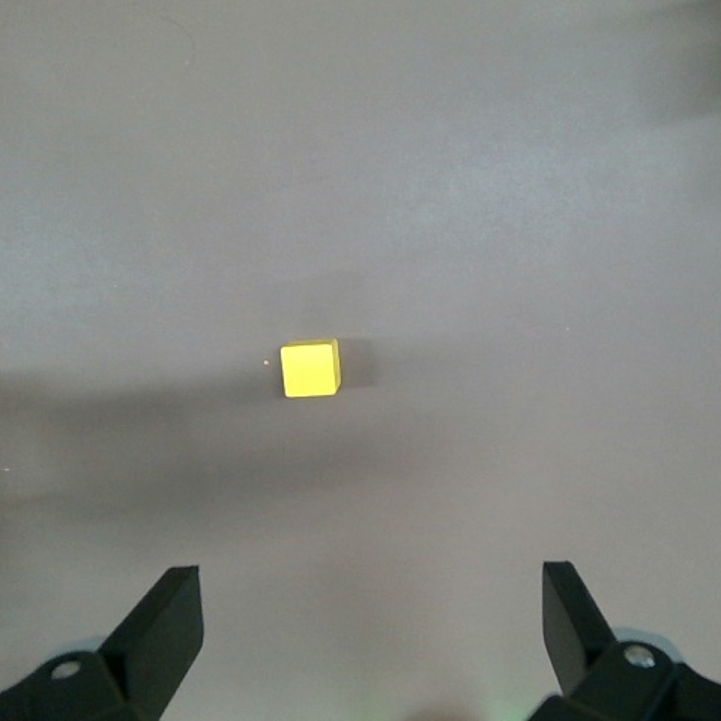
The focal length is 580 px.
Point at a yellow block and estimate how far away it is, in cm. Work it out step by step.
Location: (311, 361)
Endpoints: (283, 370), (340, 366)
Span in the image = sqrt((340 - 283)^2 + (370 - 366)^2) = 57 px
True span ≈ 5.4 cm
Depth = focal length * true span / span in the image = 580 * 5.4 / 57 = 54.9 cm
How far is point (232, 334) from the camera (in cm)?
60.0
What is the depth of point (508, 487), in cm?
61.9
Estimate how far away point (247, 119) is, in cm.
56.1
